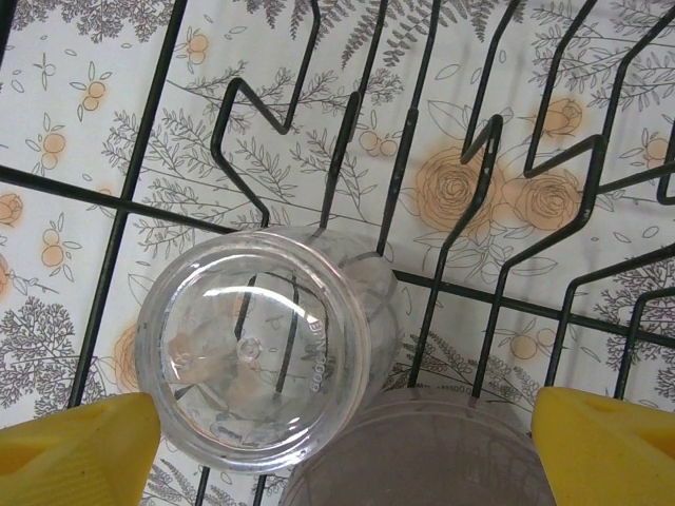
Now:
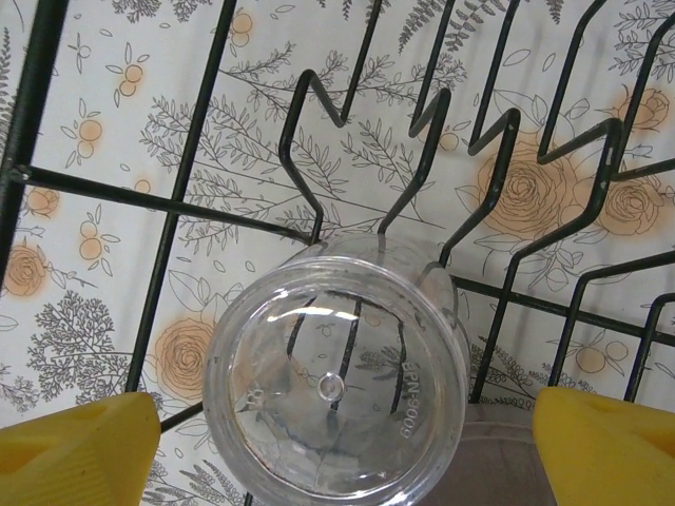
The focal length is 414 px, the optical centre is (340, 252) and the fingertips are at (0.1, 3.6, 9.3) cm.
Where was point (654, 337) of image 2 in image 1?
[570, 319]
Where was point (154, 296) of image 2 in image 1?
[102, 290]
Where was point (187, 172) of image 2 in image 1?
[135, 172]
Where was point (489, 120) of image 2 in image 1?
[424, 128]
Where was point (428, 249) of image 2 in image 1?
[372, 247]
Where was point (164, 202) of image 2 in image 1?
[108, 200]
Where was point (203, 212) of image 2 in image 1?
[154, 212]
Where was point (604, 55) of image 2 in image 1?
[524, 69]
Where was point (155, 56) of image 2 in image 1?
[117, 73]
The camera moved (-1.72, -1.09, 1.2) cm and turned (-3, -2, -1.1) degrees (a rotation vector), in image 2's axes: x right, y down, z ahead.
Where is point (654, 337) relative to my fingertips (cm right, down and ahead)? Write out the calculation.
Match in image 1: (570, 319)
Lens distortion: small
Without the rotation = (570, 319) rotated by (3, 2, 1.1) degrees = (586, 303)
Shift in x = 586 − 654 = -68 px
Pixels from centre = 586 − 340 = 246 px
Depth = (focal length × move right − pixels from centre × move ahead) ÷ shift = (414 × (-1.72) − 246 × 1.2) ÷ (-68) = (-712.08 − 295.2) ÷ (-68) = -1007.28 ÷ (-68) = 14.8 cm
Right of the camera ≈ 11.4 cm
Down from the camera ≈ 3.1 cm
Offset = (right, down, depth) − fingertips = (11.4, 3.1, 14.8) − (0.1, 3.6, 9.3) = (11.3, -0.5, 5.5) cm
Is that point where the fingertips would close? no
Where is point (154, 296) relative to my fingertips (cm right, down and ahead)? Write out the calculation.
Match in image 1: (102, 290)
Lens distortion: small
Without the rotation = (102, 290) rotated by (3, 2, 1.1) degrees = (121, 263)
Shift in x = 121 − 154 = -33 px
Pixels from centre = 121 − 340 = -219 px
Depth = (focal length × move right − pixels from centre × move ahead) ÷ shift = (414 × (-1.72) − (-219) × 1.2) ÷ (-33) = (-712.08 − (-262.8)) ÷ (-33) = -449.28 ÷ (-33) = 13.6 cm
Right of the camera = (x − centre x) × depth ÷ focal length = (154 − 340) × 13.6 ÷ 414 = -6.1 cm
Down from the camera = (y − centre y) × depth ÷ focal length = (296 − 252) × 13.6 ÷ 414 = 1.4 cm
Offset = (right, down, depth) − fingertips = (-6.1, 1.4, 13.6) − (0.1, 3.6, 9.3) = (-6.2, -2.2, 4.3) cm
Is that point where the fingertips would close? no
